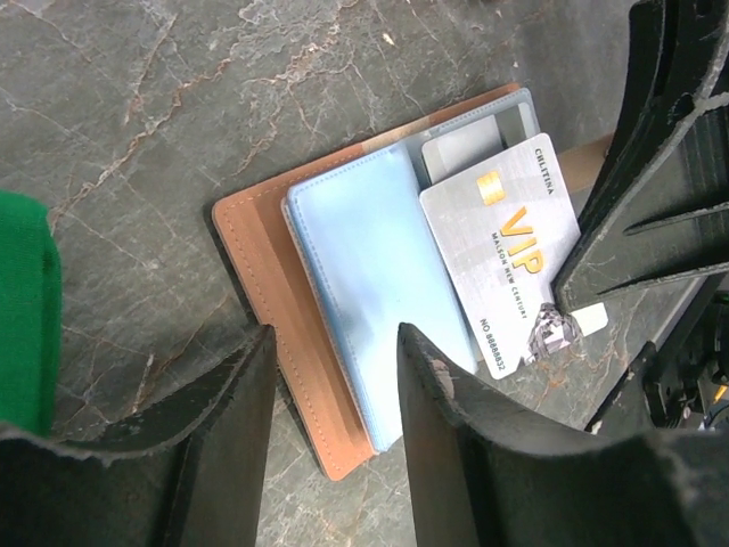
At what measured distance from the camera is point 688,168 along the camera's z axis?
0.601ft

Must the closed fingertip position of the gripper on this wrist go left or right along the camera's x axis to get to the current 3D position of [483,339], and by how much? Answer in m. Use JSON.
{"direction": "right", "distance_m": 0.056}

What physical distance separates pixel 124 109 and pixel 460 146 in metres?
0.116

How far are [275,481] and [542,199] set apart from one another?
0.463 feet

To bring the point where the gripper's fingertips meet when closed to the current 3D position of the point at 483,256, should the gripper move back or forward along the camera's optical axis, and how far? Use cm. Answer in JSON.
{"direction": "forward", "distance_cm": 4.3}

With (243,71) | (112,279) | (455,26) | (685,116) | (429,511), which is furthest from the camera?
(455,26)

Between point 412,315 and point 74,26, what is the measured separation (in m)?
0.131

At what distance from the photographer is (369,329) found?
16.0 cm

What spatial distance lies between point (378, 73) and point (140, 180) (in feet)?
0.321

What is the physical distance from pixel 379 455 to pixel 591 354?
156 millimetres

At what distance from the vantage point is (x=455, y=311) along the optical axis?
19.2cm

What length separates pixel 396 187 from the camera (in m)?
0.170

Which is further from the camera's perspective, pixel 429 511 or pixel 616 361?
pixel 616 361

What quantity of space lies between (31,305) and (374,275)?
9.6 centimetres

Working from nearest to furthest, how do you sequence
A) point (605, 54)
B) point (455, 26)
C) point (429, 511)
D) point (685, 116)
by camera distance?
point (429, 511) → point (685, 116) → point (455, 26) → point (605, 54)

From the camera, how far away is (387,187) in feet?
0.548

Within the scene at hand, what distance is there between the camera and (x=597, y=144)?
0.252m

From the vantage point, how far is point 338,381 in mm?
165

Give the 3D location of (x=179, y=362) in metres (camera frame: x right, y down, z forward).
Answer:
(-0.054, 0.026, 0.140)

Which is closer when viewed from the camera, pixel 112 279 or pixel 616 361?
pixel 112 279

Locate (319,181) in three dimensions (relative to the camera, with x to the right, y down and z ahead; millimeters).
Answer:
(-14, -28, 149)

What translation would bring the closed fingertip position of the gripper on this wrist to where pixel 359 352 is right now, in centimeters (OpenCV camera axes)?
(0.7, 0.6, 0.8)

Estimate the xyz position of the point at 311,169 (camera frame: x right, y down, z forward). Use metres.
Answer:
(-0.018, -0.034, 0.162)

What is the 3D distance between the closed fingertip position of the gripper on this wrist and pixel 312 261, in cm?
2.4

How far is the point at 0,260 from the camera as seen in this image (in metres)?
0.101

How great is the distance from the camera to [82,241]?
124 millimetres

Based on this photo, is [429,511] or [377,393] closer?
[429,511]
